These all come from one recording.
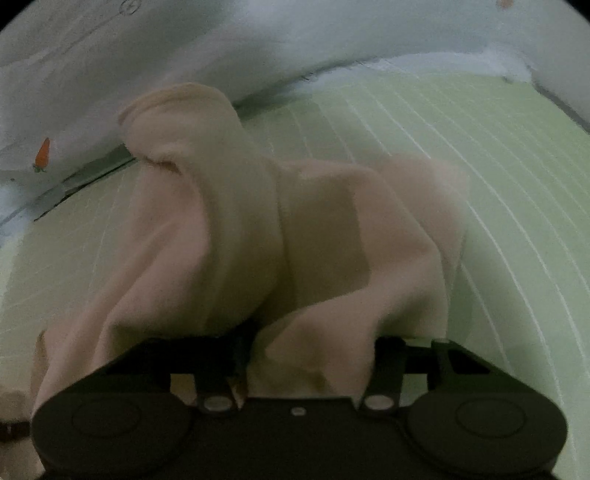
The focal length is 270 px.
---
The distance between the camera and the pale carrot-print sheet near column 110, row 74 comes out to 23.9 centimetres.
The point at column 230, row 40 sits 25.4 centimetres from the camera.
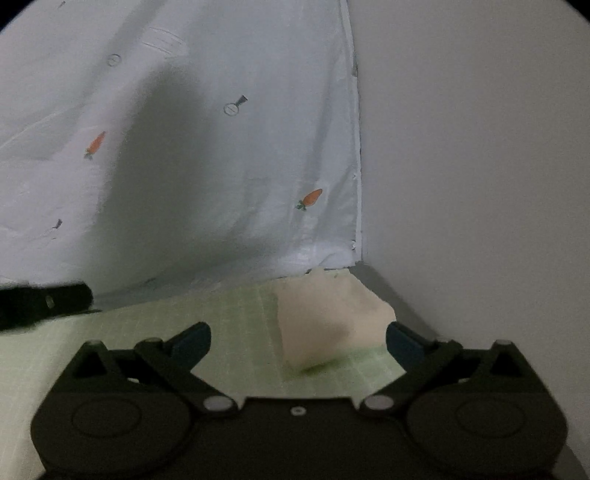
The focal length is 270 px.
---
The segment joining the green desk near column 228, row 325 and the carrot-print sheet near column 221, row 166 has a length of 28.7 centimetres.
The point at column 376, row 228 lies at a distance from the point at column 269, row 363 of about 32.5 centimetres.
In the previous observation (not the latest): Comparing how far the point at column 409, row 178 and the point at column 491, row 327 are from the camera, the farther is the point at column 409, row 178.
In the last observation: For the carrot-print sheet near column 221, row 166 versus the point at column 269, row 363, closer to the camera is the point at column 269, row 363.
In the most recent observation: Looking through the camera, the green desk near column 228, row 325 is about 47.7 centimetres away.
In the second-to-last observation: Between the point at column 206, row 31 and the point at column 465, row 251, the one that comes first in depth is the point at column 465, row 251.
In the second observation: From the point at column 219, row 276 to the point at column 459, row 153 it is 49.4 centimetres.
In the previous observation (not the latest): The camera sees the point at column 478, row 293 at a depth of 12.4 centimetres.
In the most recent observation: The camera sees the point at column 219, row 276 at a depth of 56.2 centimetres.
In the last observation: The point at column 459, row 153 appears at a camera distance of 29.2 centimetres.
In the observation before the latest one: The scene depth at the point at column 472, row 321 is 11.6 centimetres.
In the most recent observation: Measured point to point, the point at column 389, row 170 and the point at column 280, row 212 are 22.3 centimetres apart.
